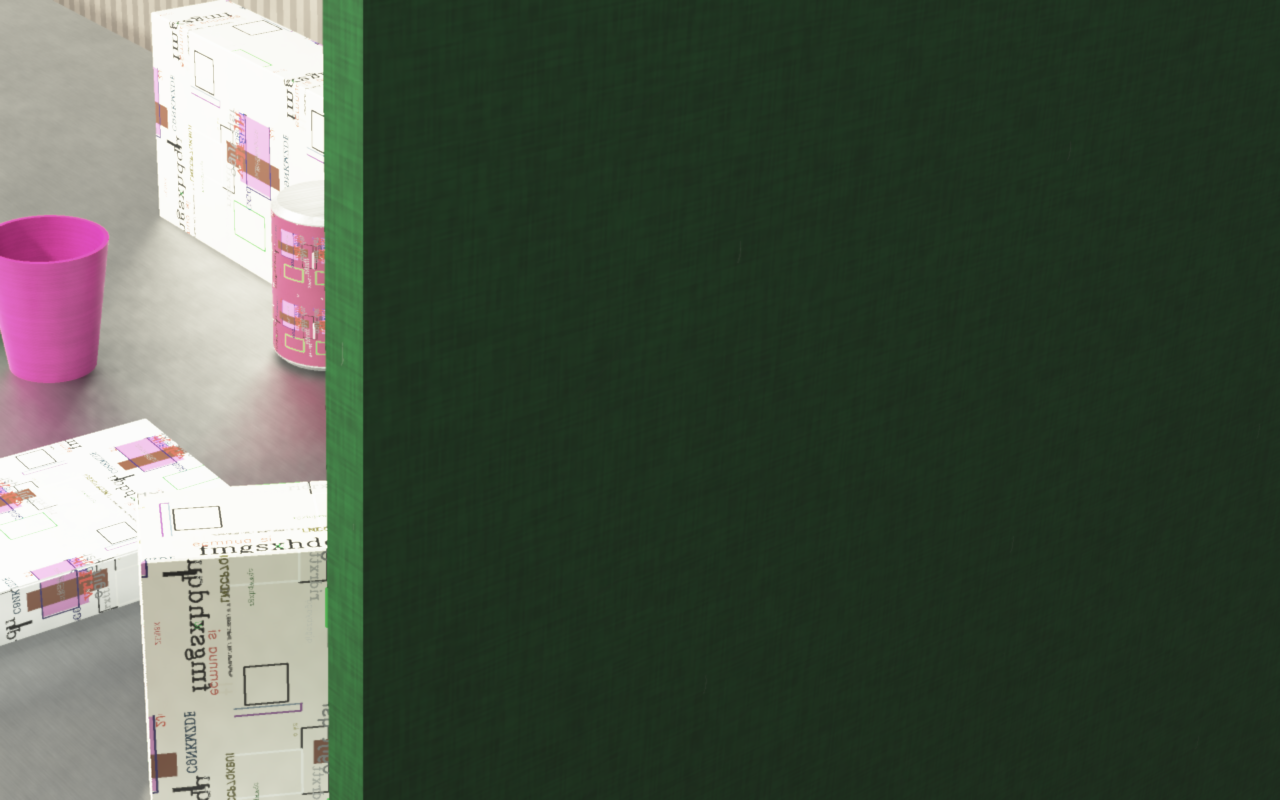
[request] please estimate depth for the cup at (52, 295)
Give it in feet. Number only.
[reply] 4.8
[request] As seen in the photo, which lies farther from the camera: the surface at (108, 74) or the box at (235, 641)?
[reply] surface at (108, 74)
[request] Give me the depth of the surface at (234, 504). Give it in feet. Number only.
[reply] 3.4
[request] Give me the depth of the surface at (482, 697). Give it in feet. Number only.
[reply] 2.6
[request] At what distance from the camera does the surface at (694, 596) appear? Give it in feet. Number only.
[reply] 2.8
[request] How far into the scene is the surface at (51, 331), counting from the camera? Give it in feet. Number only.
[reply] 4.8
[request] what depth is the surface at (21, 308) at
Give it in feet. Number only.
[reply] 4.8
